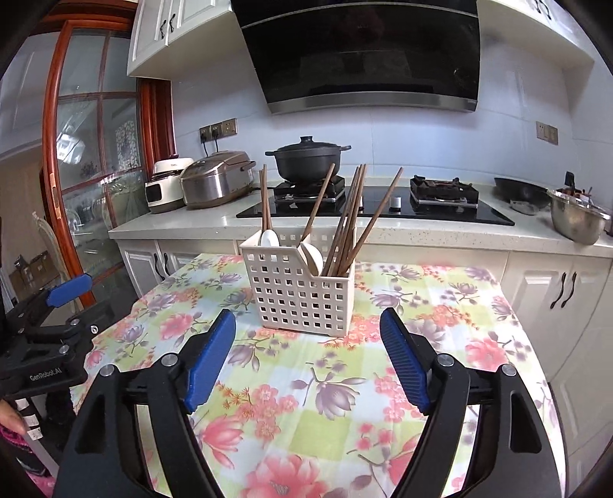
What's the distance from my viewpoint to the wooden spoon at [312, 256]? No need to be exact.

30 centimeters

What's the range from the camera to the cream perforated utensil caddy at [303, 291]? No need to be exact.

31 centimeters

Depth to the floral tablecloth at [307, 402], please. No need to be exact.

24 centimeters

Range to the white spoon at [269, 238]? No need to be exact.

34 centimeters

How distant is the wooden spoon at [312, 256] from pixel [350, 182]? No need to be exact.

80 centimeters

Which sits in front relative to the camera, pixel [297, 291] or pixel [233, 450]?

Pixel [233, 450]

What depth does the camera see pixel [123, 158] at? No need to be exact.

107 centimeters

